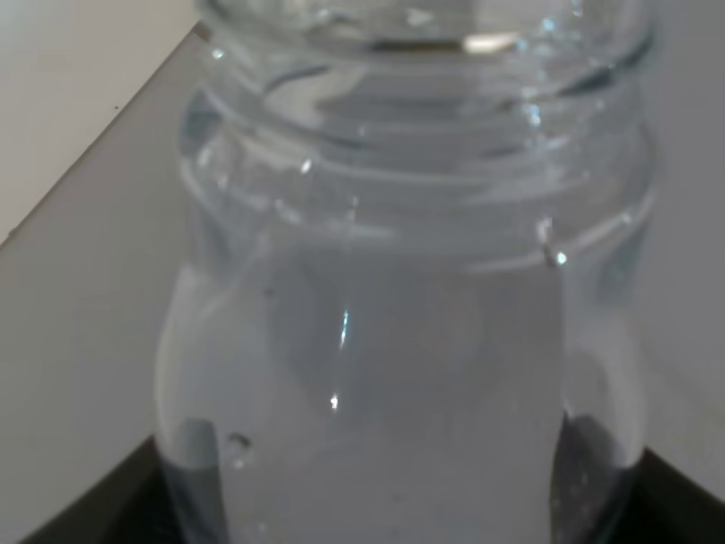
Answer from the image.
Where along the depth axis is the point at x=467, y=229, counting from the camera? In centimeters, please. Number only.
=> 31.1
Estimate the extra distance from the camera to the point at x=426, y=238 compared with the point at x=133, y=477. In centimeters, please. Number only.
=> 20.5
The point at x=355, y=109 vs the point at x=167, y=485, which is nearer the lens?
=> point at x=167, y=485
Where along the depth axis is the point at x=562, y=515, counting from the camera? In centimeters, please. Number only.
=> 11.6
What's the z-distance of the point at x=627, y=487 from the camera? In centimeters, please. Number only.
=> 9.2
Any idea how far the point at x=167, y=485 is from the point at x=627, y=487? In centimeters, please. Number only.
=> 7.1
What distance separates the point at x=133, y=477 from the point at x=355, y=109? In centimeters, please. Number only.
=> 26.6
